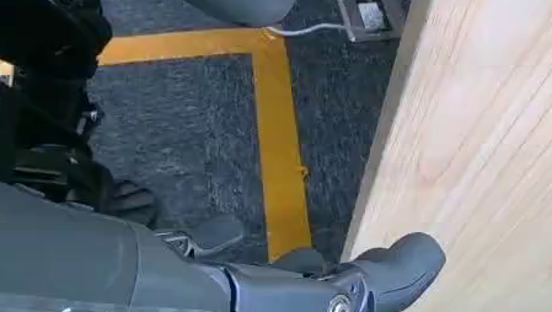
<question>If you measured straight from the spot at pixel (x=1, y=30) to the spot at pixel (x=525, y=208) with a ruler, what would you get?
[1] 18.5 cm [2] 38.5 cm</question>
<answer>2</answer>
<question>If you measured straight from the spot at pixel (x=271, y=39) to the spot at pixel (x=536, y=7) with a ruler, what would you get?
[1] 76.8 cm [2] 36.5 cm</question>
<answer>1</answer>
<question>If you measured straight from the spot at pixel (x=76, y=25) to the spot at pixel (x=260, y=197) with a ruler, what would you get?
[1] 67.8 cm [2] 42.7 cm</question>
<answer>2</answer>
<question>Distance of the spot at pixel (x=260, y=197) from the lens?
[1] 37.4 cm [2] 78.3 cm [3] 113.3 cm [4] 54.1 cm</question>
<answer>2</answer>
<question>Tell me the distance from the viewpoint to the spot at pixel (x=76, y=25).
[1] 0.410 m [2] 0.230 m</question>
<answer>1</answer>
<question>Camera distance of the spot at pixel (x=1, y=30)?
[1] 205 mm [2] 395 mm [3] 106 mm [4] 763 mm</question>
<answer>2</answer>
